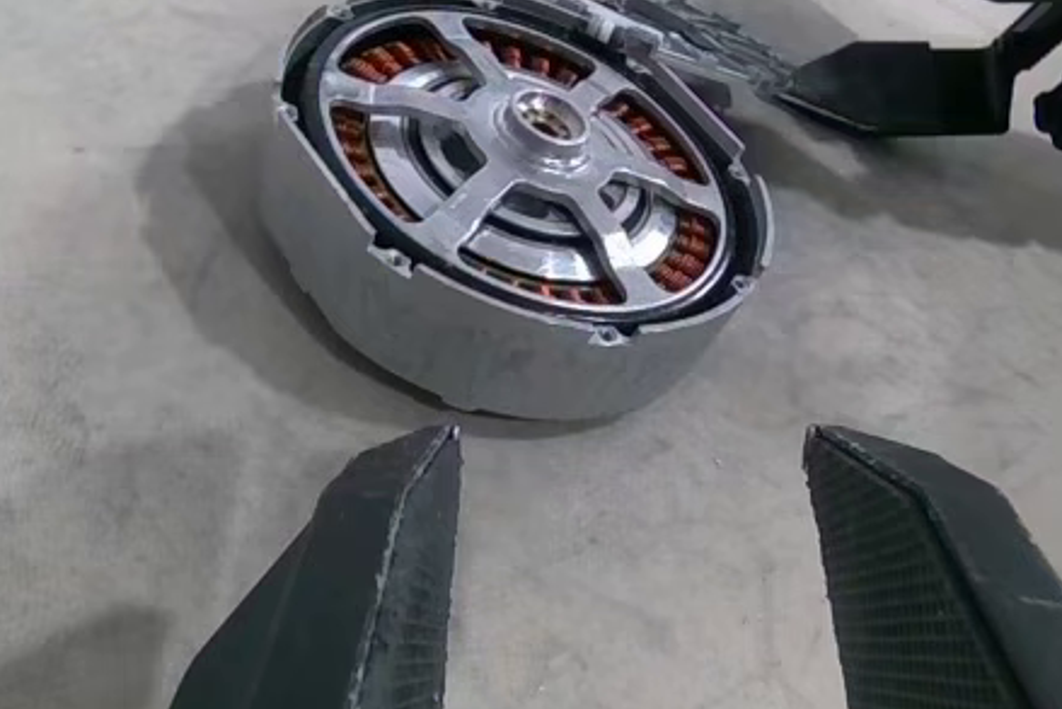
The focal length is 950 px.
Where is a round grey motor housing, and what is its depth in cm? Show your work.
Location: (509, 204)
Edges: (269, 160), (770, 244)
Size in the image = sqrt((770 - 269)^2 + (244 - 160)^2) = 508 px
Physical size: about 9.4 cm
Distance from the camera = focal length * physical size / size in the image = 950 * 9.4 / 508 = 17.6 cm
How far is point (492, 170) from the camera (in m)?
0.165
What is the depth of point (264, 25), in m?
0.205
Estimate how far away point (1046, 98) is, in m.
0.257
